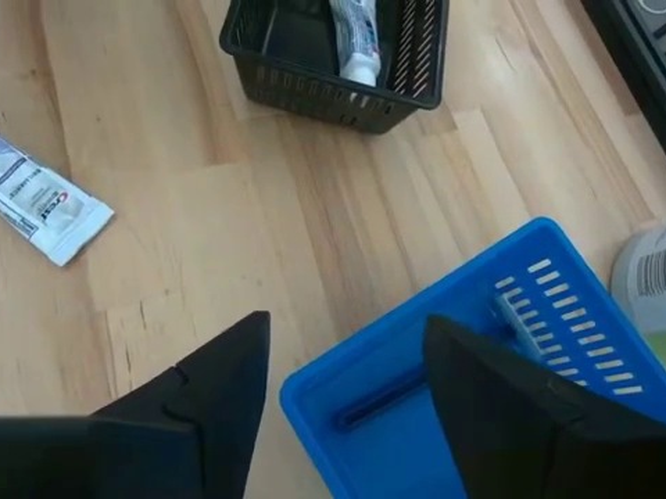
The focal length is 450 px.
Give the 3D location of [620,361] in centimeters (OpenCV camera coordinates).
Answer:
(13.4, 5.2, 21.4)

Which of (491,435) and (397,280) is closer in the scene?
(491,435)

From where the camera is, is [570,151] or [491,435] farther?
[570,151]

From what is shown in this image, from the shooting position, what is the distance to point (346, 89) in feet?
0.745

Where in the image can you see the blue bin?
(461, 298)

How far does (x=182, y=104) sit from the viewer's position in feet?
0.835

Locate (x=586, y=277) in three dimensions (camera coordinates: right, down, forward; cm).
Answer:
(11.7, 1.3, 21.2)

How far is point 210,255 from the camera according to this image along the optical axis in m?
0.231

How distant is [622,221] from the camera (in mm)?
303

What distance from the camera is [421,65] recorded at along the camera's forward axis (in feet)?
0.828

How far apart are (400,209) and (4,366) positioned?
213 mm

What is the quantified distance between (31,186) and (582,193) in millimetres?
322

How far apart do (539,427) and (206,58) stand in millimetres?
269

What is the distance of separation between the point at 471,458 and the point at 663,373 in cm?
17.3

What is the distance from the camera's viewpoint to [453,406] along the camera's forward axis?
0.293ft

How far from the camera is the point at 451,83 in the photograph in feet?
1.003

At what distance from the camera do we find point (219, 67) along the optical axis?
0.268 metres
